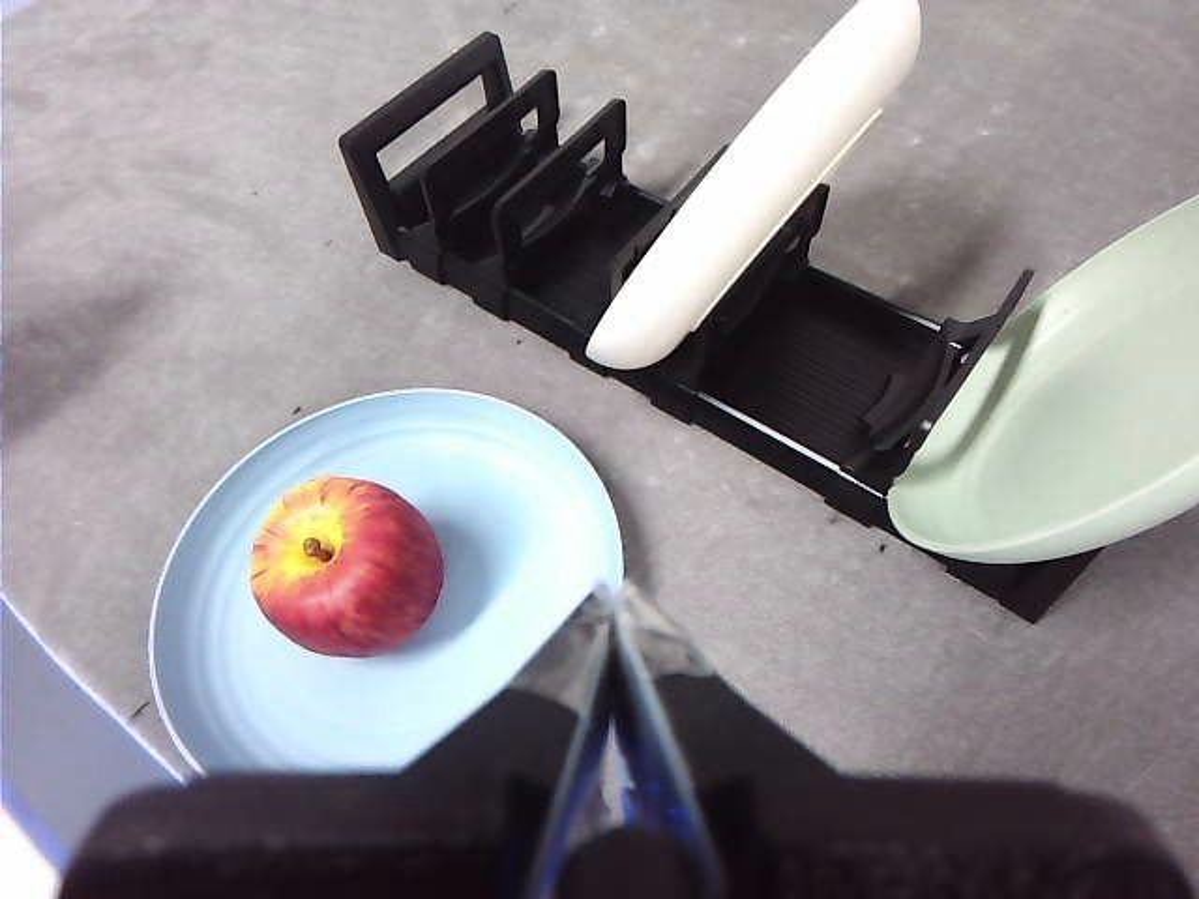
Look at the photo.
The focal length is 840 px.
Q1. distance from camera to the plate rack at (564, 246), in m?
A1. 0.492 m

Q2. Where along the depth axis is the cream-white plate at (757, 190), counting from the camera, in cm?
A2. 27.7 cm

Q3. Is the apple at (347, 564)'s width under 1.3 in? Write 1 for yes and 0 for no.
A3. 0

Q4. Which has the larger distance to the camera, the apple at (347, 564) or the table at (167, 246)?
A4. the table

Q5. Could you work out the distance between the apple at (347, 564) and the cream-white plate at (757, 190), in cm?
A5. 20.0 cm

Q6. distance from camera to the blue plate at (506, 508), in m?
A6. 0.396 m

